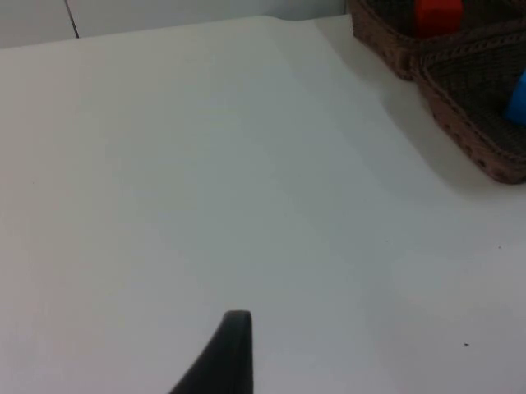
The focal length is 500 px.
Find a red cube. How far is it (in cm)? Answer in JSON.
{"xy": [439, 16], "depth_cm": 63.7}
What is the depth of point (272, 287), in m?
0.453
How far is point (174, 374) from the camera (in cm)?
40.3
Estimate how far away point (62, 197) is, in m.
0.528
